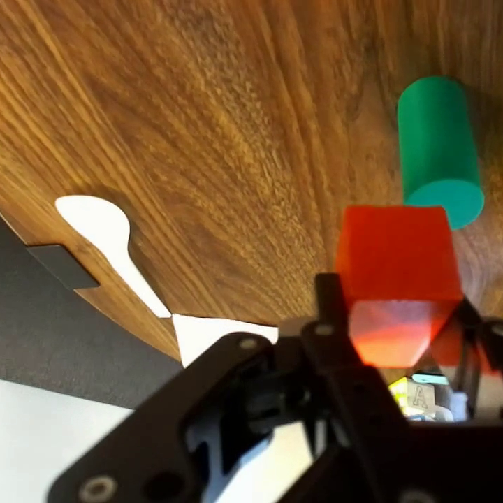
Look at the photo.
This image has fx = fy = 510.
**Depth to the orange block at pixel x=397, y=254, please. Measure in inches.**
Roughly 5.5 in from the viewpoint.

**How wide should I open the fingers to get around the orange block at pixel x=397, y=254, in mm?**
About 32 mm, judging by the image.

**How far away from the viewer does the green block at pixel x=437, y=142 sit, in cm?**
The green block at pixel x=437, y=142 sits about 18.9 cm away.

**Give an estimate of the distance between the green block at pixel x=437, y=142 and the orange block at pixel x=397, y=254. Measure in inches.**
Approximately 2.7 in.

